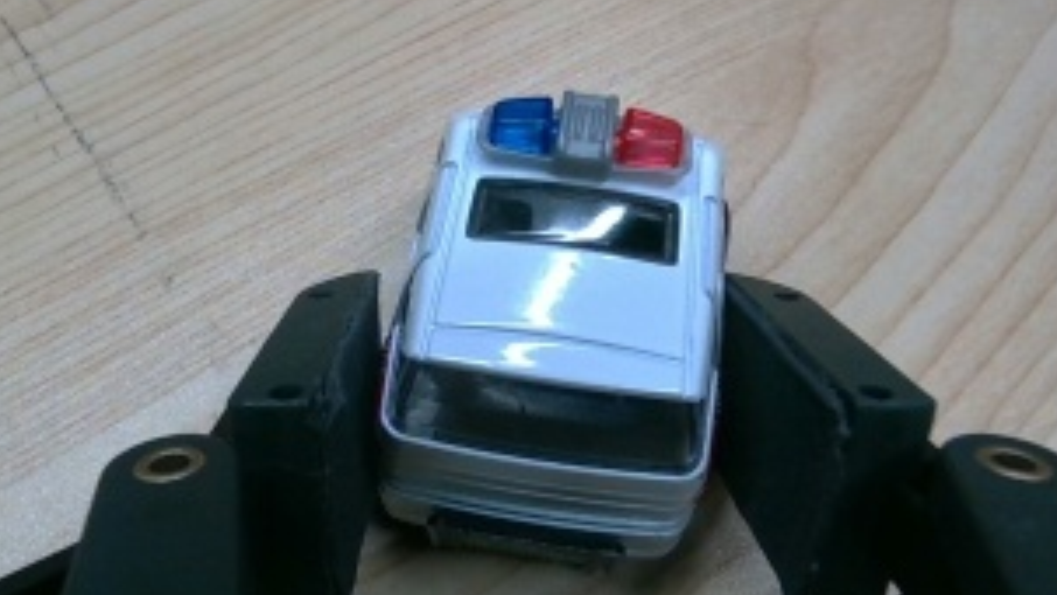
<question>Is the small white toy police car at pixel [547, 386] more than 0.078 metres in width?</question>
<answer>nope</answer>
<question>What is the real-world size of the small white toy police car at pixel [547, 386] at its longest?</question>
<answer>57 millimetres</answer>
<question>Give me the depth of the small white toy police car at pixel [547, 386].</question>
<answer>83 millimetres</answer>
